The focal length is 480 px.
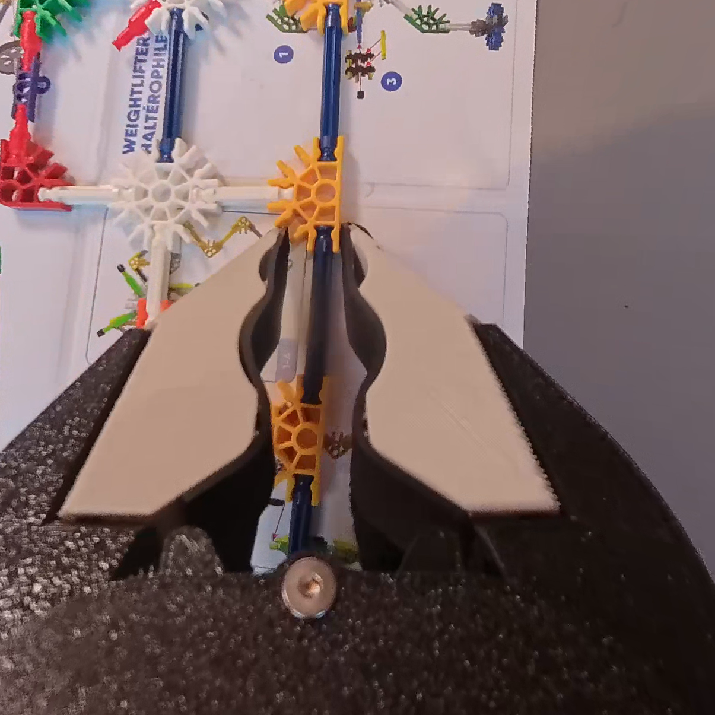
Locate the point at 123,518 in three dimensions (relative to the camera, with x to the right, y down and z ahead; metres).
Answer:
(-0.031, 0.020, 0.065)

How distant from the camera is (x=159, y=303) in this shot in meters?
0.148

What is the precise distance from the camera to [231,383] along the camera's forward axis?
83 millimetres

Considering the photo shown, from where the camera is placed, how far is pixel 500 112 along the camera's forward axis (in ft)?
0.481

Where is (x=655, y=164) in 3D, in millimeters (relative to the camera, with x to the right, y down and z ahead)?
(91, -61, 146)

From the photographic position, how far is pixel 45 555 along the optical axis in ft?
0.198

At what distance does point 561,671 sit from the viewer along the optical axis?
2.08 inches

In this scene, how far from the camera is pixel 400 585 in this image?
58 mm

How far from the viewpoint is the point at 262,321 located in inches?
3.90

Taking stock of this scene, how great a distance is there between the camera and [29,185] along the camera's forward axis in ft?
0.478

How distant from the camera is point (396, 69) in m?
0.147

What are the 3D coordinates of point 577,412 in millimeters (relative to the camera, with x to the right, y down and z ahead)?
(35, 8, 83)

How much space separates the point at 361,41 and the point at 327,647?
0.541 ft

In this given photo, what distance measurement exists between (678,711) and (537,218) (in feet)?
0.411
